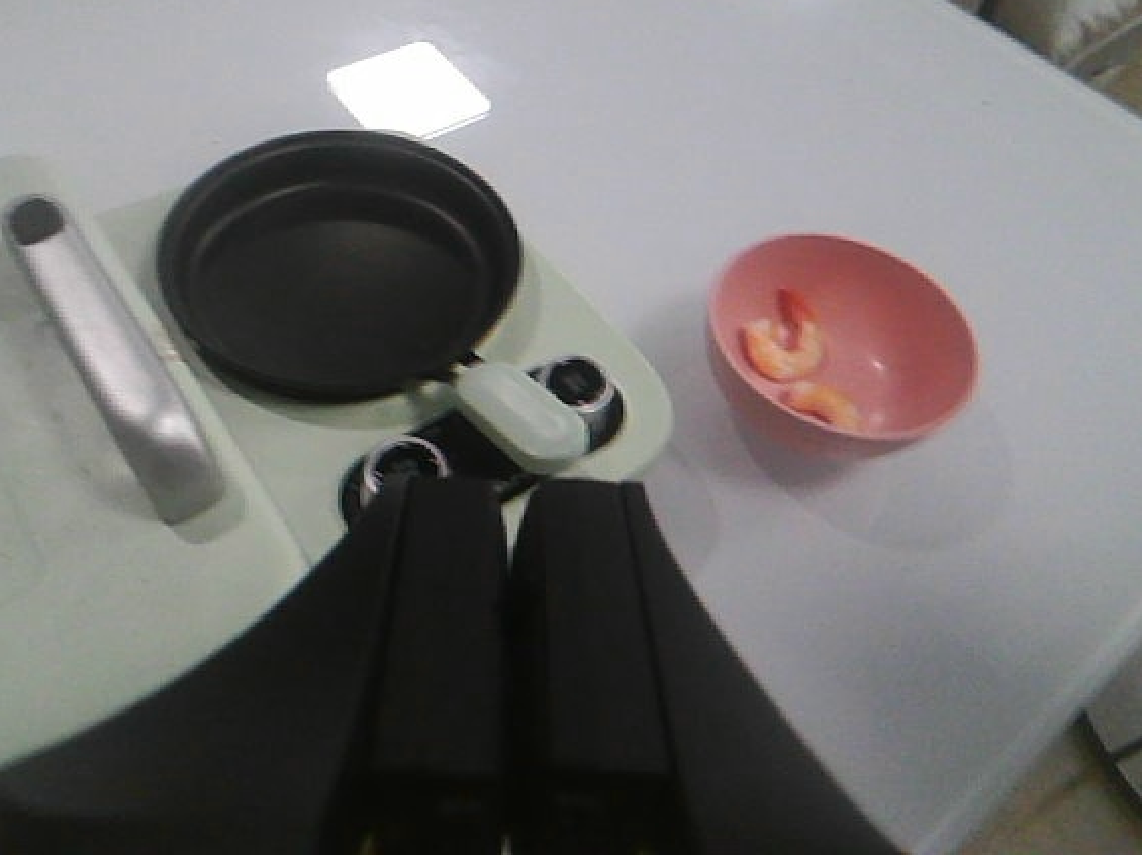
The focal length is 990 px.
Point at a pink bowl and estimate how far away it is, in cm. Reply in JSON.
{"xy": [902, 354], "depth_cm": 52.8}
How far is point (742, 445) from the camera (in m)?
0.513
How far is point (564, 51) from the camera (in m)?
0.725
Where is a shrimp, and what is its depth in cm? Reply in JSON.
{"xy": [785, 350], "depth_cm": 53.6}
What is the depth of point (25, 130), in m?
0.596
